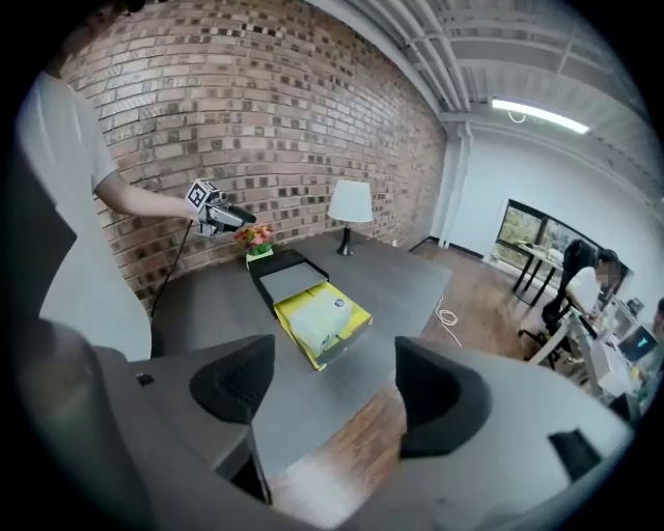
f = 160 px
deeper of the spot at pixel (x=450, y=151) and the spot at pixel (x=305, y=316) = the spot at pixel (x=450, y=151)
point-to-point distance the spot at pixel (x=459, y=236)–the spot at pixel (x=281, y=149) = 344 cm
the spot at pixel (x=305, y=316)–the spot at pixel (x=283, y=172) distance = 73 cm
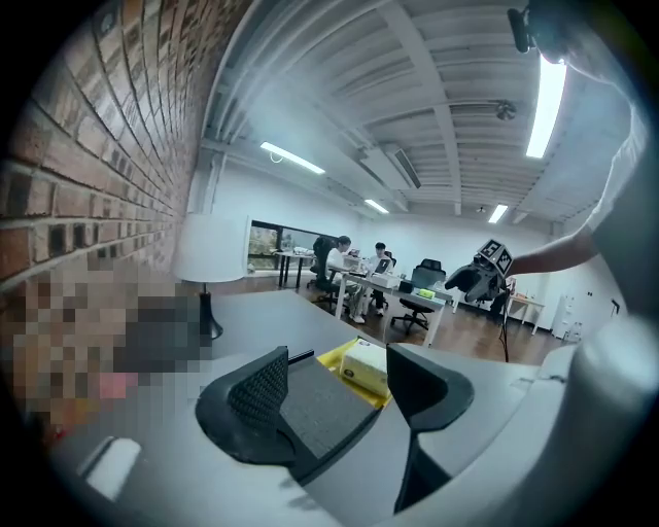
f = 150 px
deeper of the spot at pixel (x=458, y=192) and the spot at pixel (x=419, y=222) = the spot at pixel (x=419, y=222)
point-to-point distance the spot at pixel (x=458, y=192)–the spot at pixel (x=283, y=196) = 385 cm
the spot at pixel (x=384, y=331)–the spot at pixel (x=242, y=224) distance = 334 cm
